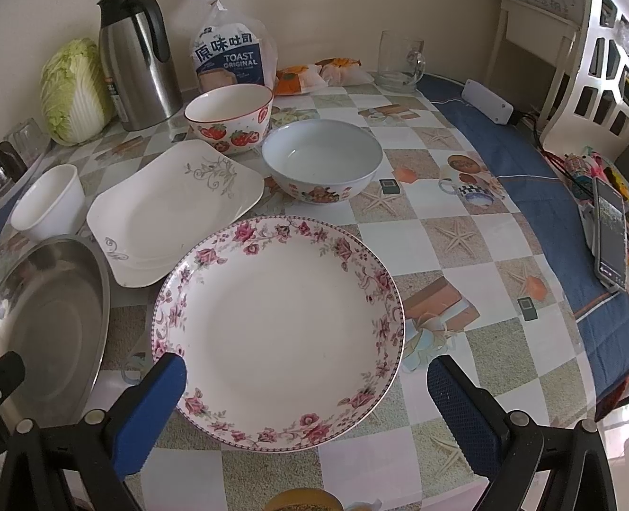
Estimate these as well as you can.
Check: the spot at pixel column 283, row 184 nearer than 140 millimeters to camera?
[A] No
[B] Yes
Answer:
[A] No
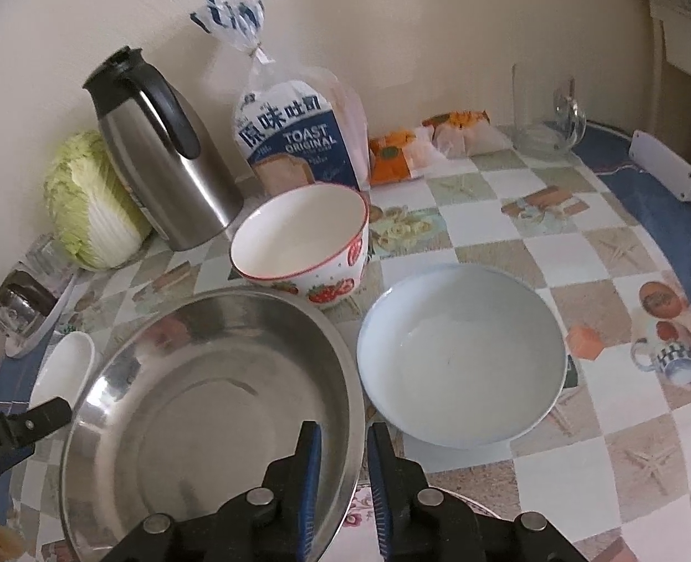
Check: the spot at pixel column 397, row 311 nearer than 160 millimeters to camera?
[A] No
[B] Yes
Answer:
[A] No
